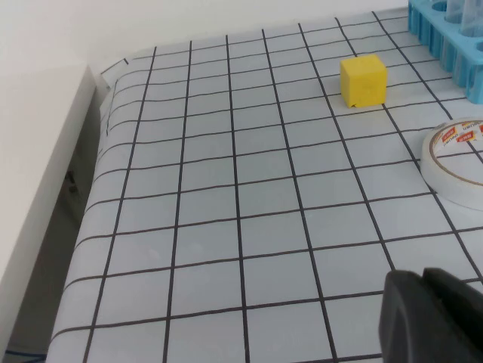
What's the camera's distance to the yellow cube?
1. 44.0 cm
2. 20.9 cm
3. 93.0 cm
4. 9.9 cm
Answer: 1.
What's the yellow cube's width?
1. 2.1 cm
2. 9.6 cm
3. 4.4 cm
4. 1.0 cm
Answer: 3.
